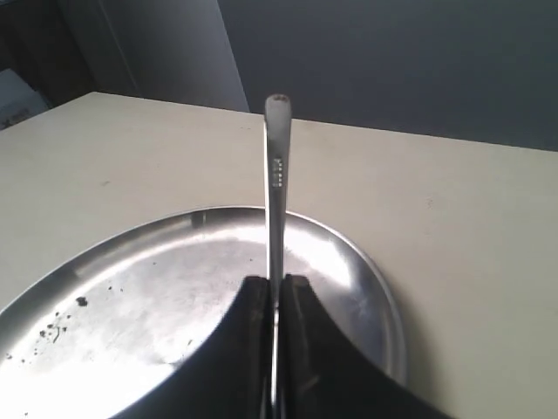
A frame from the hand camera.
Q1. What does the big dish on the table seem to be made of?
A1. It seems to be made of silvery metal.

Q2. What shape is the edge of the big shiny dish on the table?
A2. The dish has a smoothly curved, rounded edge.

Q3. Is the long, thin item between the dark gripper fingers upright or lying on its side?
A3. It is being held upright.

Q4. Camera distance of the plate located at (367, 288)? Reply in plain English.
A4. That's 246 millimeters.

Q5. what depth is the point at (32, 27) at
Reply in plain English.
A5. Maybe 1805 millimeters.

